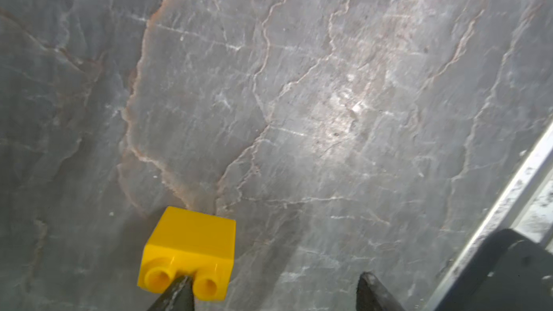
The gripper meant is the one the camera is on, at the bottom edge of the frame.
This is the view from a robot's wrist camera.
Q: Forward gap along the gripper's axis between gripper tips and the small yellow lego brick, in mm? Answer in a sentence.
A: I'd say 10 mm.
Q: How far does the small yellow lego brick sit to either side of the jaws, in mm? Answer in a sentence.
A: It comes to 30 mm left.
